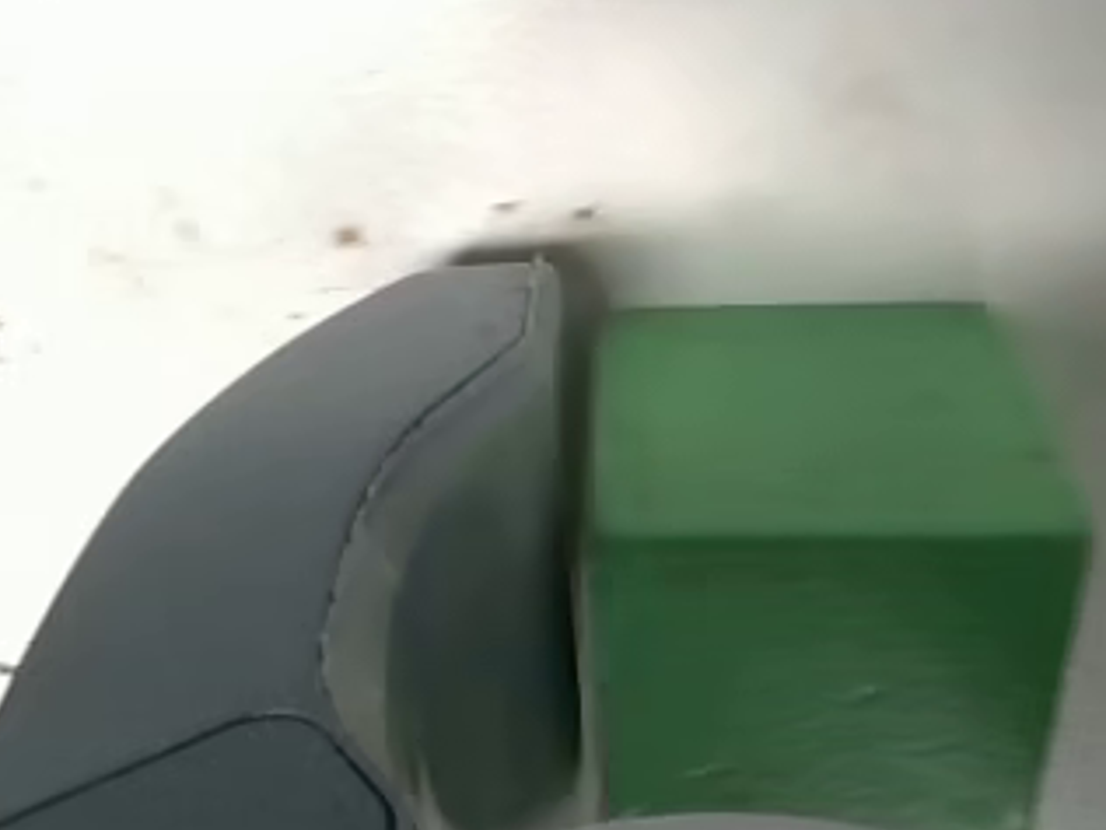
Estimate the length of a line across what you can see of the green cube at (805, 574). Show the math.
Physical size ≈ 4.0 cm
Endpoints: (586, 574), (1083, 574)
Size in the image = 1083 − 586 = 497 px
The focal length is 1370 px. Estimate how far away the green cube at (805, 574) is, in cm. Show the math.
Depth = focal length × physical size / size in the image = 1370 × 4.0 / 497 = 11.0 cm
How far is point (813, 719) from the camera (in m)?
0.12
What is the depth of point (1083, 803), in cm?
17.8
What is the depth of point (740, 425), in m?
0.12
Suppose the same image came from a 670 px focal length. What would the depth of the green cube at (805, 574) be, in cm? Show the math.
Depth = focal length × physical size / size in the image = 670 × 4.0 / 497 = 5.4 cm
